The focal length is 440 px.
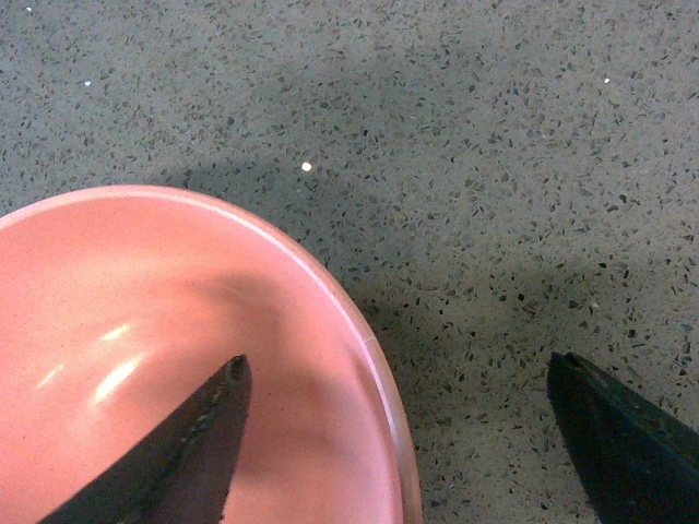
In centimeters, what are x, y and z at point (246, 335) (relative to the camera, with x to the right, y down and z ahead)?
(-3.2, 2.1, 13.3)

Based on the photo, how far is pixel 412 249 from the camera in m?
0.145

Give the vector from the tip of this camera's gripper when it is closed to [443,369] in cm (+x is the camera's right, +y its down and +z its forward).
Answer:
(2.1, 0.9, 3.4)

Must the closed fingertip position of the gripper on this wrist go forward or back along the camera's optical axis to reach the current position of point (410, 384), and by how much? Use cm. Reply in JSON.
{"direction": "forward", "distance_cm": 3.5}

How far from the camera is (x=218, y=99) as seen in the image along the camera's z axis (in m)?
0.176

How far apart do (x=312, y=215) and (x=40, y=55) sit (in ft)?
0.534

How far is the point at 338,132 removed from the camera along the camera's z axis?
16.1cm

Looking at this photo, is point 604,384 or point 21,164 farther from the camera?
point 21,164

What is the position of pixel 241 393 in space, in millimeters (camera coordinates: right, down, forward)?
(-23, 27, 93)

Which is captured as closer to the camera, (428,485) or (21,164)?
(428,485)

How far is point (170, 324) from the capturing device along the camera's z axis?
0.452 feet

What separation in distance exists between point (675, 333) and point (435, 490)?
8.3cm

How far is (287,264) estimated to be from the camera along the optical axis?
3.71 inches

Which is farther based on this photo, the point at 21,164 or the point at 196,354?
the point at 21,164

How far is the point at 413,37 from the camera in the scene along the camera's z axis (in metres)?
0.165

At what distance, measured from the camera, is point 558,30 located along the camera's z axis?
0.154 metres

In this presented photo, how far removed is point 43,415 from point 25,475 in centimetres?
1.7

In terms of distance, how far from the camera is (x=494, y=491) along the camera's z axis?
0.124m

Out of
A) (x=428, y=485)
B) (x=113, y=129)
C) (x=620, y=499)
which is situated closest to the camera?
(x=620, y=499)

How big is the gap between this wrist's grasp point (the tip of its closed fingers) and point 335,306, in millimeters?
22

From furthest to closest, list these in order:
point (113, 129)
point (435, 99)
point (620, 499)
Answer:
point (113, 129) > point (435, 99) > point (620, 499)

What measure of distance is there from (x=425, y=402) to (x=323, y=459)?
3.5 cm

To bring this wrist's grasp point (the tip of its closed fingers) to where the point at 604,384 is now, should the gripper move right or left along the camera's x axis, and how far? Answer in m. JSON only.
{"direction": "right", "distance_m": 0.043}

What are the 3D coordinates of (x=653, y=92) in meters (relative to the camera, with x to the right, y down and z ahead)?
(0.100, -0.058, 0.142)

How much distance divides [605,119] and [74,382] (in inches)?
7.51

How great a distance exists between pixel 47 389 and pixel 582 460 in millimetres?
145

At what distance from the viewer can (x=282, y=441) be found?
0.425 feet
